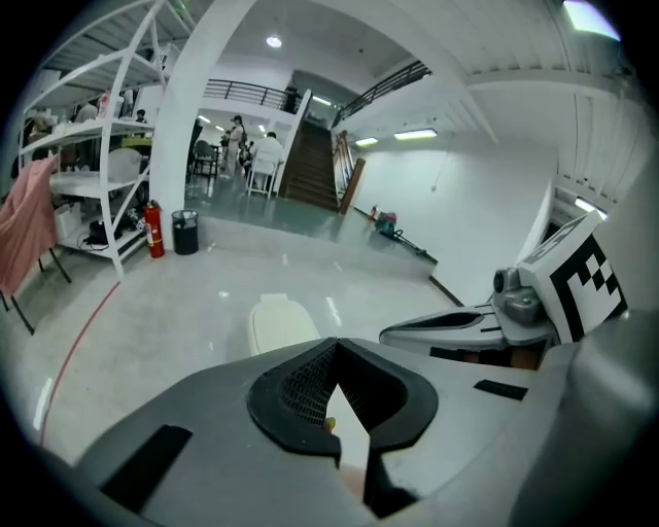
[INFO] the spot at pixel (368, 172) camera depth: 4720 mm
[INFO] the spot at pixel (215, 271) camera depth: 1037 mm
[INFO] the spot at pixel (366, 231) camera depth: 2699 mm
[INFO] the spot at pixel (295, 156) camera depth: 2608 mm
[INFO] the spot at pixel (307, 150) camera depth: 3911 mm
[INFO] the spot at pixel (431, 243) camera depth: 2620 mm
